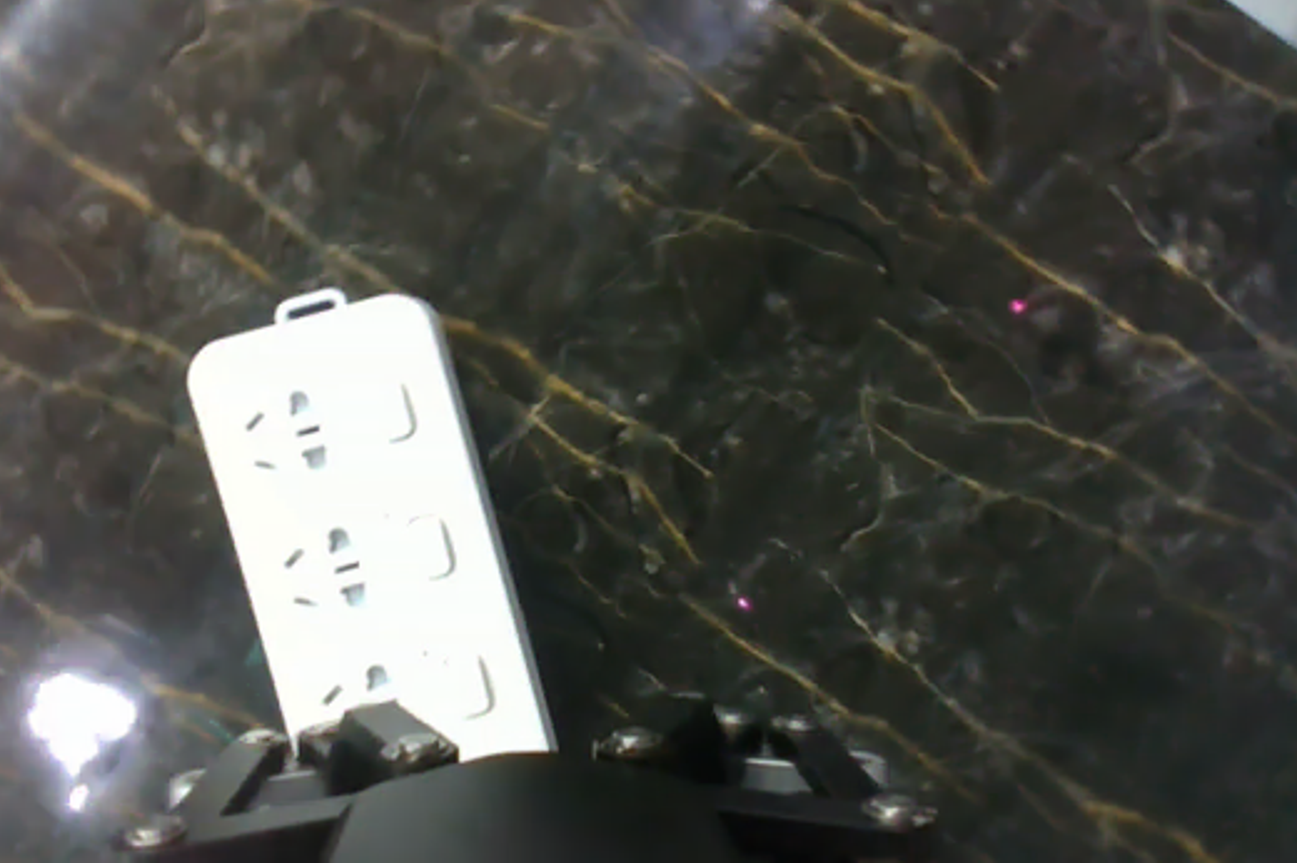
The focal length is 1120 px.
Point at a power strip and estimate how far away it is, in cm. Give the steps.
Position in the image: (325, 397)
Opposite edges: (244, 573), (487, 506)
Span in the image = √((487 - 244)² + (573 - 506)²) = 252 px
True span ≈ 7.4 cm
Depth = focal length · true span / span in the image = 1120 · 7.4 / 252 = 32.9 cm
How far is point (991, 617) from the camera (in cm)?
35.3
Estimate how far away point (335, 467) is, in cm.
32.9
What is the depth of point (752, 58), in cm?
34.9
